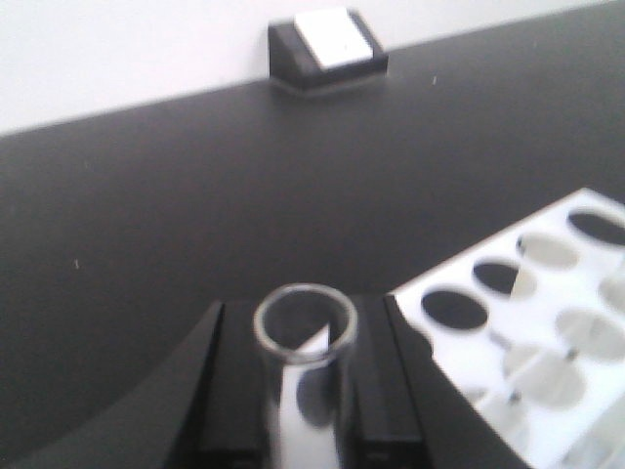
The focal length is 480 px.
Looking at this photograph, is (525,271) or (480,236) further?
(480,236)

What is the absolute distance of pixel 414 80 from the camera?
0.66 metres

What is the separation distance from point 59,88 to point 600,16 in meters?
0.97

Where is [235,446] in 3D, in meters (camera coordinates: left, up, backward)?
(0.010, -0.036, -0.075)

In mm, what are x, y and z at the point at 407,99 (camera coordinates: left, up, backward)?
(-132, 145, -609)

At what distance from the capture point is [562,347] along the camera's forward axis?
160 mm

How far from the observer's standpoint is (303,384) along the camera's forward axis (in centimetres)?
8.9

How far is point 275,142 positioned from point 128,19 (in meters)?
0.23

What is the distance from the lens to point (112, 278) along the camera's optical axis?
13.15 inches

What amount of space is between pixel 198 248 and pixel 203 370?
0.28 m

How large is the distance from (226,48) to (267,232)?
0.35 meters

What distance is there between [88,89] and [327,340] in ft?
1.83

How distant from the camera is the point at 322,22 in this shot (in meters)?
0.67

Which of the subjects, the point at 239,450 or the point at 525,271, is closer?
the point at 239,450

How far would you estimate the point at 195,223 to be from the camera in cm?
38.9

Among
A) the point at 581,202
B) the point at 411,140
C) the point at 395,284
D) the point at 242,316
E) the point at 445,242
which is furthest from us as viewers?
the point at 411,140

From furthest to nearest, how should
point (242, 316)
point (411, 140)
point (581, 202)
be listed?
1. point (411, 140)
2. point (581, 202)
3. point (242, 316)

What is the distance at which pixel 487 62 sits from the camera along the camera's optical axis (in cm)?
71.9

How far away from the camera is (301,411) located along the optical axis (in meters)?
0.09

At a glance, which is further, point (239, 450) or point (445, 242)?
point (445, 242)

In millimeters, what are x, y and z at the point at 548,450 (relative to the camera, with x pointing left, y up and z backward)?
(-66, -64, -131)

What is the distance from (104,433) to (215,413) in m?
0.02

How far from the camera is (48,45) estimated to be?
520 mm
